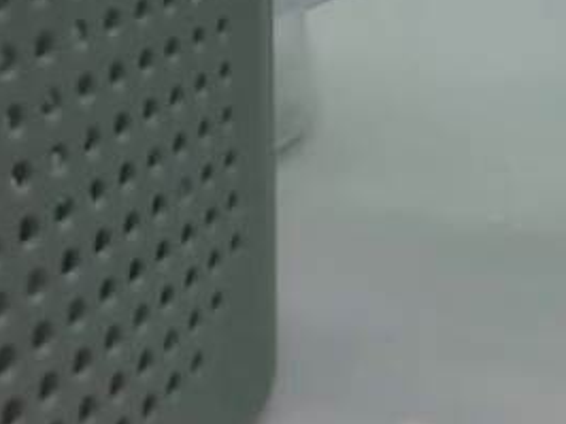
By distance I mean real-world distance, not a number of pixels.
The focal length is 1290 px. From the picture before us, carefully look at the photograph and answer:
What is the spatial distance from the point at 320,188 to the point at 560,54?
21.5 centimetres

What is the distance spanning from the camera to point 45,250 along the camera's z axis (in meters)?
0.229

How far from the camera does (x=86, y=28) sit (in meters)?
0.231

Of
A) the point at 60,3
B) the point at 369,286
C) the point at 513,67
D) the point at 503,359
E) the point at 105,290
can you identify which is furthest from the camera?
the point at 513,67

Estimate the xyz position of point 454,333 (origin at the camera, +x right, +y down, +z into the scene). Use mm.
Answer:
(50, 35, 380)

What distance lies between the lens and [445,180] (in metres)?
0.497

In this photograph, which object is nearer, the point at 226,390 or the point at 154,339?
the point at 154,339

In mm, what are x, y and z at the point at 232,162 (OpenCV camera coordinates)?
(-11, -11, 287)

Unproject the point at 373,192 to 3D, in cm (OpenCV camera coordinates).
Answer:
(3.4, -0.7, 48.9)

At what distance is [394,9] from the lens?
76.6cm

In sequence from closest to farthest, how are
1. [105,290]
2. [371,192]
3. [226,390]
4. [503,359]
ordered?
[105,290] < [226,390] < [503,359] < [371,192]

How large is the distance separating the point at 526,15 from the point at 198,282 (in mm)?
497

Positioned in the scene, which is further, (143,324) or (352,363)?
(352,363)

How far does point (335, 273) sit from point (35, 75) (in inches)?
8.52

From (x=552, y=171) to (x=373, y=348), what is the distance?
0.157 m

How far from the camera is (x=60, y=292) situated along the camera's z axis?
0.769 ft

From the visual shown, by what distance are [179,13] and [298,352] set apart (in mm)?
144

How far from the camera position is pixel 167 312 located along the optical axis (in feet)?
0.882

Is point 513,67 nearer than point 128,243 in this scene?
No

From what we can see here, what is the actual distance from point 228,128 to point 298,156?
24.9cm

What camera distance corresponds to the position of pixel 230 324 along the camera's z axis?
0.973 feet

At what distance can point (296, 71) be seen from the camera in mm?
548

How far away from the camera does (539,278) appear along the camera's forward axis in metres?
0.413
